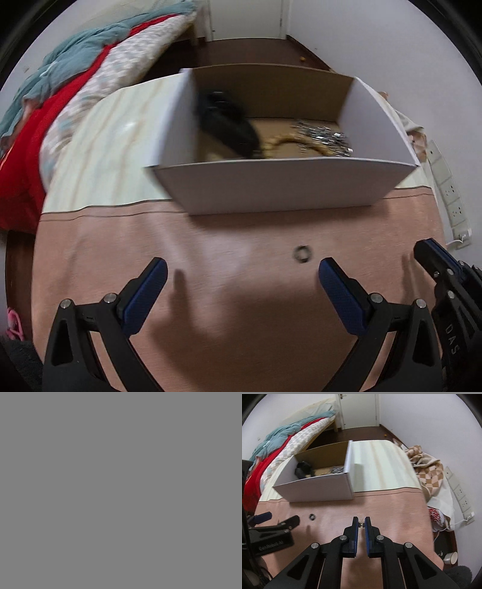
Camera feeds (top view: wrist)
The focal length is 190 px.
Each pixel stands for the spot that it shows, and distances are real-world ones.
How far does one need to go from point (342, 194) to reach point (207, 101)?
13.2 centimetres

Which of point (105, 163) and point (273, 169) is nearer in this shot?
point (273, 169)

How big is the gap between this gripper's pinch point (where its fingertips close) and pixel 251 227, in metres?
0.022

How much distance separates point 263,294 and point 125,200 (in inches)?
5.88

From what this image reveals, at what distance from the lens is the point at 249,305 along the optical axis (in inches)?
4.64

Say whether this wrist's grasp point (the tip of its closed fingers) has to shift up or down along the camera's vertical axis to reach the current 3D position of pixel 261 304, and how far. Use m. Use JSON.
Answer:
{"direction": "down", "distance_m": 0.036}

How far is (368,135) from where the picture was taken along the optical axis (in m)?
0.139

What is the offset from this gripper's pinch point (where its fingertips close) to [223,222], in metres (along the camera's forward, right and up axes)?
(0.013, -0.014, 0.021)

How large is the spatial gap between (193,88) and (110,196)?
0.446 feet

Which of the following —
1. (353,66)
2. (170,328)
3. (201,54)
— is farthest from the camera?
(201,54)

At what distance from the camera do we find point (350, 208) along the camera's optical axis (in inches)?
5.80

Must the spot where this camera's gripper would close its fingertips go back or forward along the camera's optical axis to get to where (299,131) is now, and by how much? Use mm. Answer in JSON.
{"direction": "forward", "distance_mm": 52}

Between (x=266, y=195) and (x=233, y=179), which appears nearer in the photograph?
(x=233, y=179)

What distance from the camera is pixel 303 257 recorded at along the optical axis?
13.1 cm

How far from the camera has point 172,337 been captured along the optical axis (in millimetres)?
106

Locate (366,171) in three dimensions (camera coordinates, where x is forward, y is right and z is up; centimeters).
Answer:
(9.4, 7.6, 2.0)

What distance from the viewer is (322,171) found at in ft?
0.306

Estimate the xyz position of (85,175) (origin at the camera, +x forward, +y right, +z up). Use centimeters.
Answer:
(16.8, -19.8, 3.7)

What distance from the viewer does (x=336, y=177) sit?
0.326 feet

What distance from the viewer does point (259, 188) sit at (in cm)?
10.9

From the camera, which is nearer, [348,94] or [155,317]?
[155,317]

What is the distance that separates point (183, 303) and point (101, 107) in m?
0.356

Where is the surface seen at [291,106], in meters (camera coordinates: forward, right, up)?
(0.176, 0.053, 0.107)

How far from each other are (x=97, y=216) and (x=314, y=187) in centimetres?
19.8

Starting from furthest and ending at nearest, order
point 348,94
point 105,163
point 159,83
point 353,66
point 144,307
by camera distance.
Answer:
point 353,66
point 159,83
point 105,163
point 348,94
point 144,307

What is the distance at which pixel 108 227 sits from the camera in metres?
0.142

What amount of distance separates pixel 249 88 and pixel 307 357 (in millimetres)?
241
